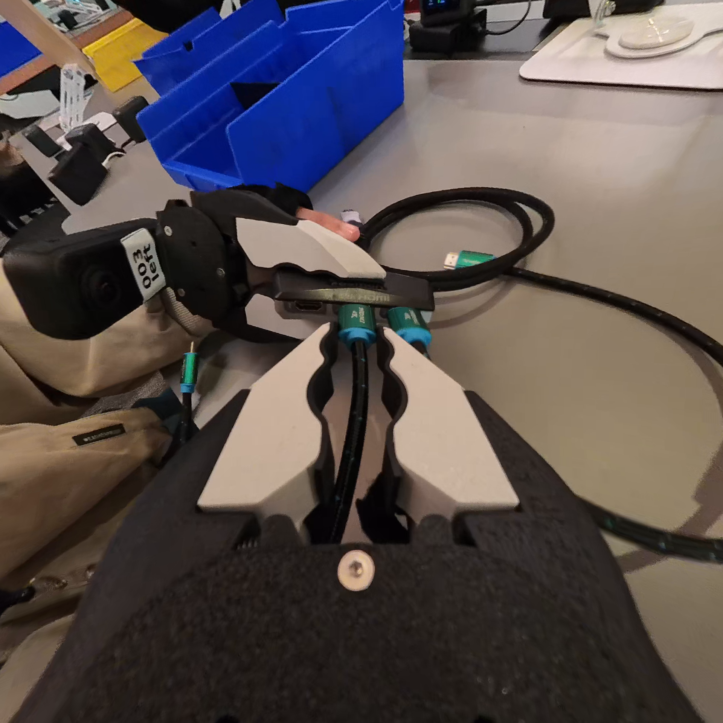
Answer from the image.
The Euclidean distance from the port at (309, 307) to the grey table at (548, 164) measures 0.284 metres.
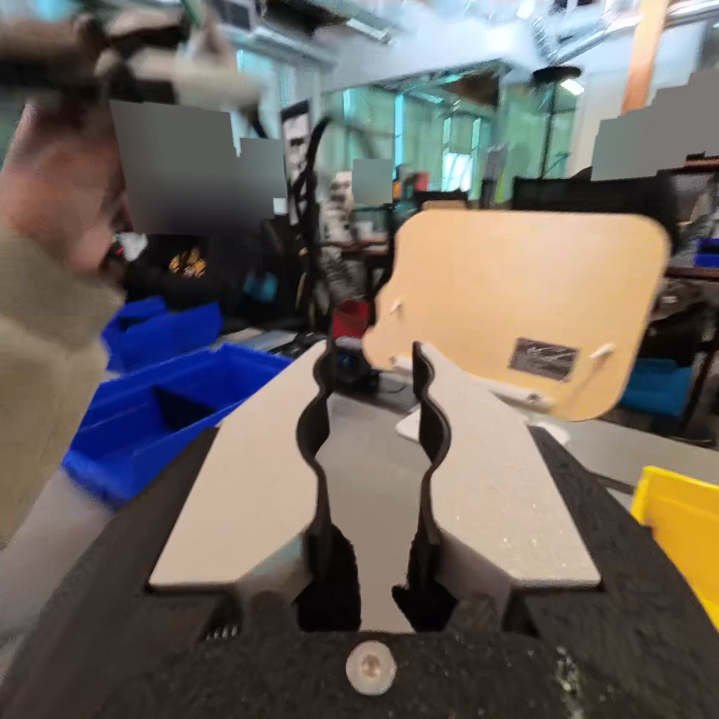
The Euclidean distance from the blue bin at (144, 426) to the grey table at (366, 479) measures 0.358 metres.
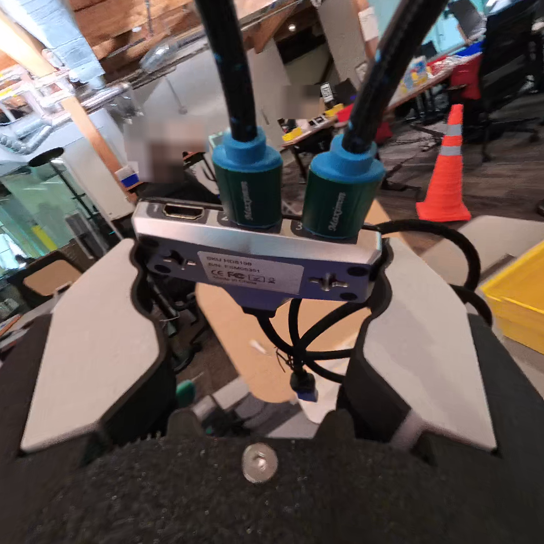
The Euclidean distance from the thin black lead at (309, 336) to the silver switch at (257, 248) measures 0.093 metres.
